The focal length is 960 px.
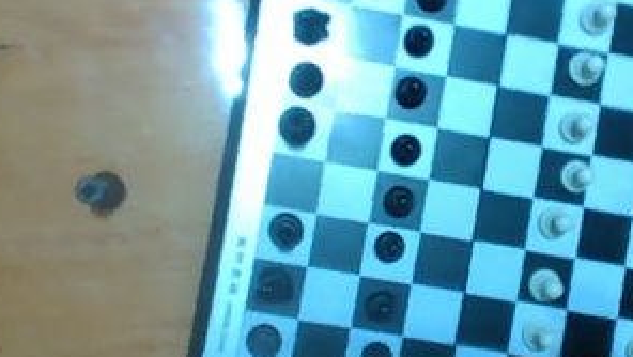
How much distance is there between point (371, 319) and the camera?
409 mm

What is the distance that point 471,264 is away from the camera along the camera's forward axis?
410 mm

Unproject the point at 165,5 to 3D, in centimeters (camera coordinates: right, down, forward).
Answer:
(-6.4, -7.4, 42.2)

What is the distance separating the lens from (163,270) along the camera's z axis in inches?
16.58

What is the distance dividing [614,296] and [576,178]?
54 mm

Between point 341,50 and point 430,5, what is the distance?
0.140ft

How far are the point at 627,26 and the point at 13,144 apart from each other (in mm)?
268

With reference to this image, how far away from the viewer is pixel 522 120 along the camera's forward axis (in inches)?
16.18

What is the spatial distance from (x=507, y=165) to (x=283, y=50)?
108 millimetres

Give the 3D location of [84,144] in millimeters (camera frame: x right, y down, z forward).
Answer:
(-98, -15, 421)

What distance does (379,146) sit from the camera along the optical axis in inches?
16.12

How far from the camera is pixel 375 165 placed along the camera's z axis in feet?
1.343

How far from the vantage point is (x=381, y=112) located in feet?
1.344

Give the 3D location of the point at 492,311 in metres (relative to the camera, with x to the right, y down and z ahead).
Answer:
(0.076, 0.057, 0.409)

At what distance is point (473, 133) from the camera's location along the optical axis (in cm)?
41.0

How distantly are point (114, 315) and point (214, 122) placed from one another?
92mm

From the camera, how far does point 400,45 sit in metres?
0.410

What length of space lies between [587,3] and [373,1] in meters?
0.093
